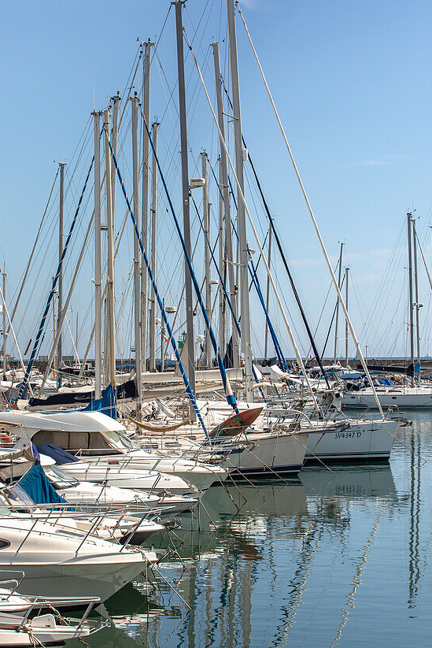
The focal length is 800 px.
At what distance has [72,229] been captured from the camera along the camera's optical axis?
1442 inches

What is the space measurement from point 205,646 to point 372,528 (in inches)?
386

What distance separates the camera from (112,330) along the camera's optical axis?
29.4m

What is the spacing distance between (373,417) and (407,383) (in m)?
19.1

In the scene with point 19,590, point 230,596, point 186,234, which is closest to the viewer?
point 19,590

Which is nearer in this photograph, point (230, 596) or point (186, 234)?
point (230, 596)

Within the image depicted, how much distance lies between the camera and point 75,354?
64814 millimetres

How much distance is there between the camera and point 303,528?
21.4m

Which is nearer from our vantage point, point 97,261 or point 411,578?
point 411,578

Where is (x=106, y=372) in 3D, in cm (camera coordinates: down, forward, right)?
(186, 3136, -423)

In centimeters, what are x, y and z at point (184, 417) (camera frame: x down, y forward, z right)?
(346, 2988, -116)

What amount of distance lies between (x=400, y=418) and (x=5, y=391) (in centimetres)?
2103

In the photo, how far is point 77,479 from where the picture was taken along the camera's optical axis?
69.3 ft

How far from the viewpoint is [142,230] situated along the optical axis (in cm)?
3531

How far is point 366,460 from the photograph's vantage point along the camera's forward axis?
108 feet

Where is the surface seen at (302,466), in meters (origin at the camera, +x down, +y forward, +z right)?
(5.44, 30.78, 3.31)

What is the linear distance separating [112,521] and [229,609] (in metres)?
3.14

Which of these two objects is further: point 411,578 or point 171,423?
point 171,423

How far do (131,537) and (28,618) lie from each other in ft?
11.4

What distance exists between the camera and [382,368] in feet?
258

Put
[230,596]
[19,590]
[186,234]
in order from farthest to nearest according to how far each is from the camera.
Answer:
[186,234]
[230,596]
[19,590]

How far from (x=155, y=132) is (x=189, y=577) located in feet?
84.5

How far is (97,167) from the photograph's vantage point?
32403 mm
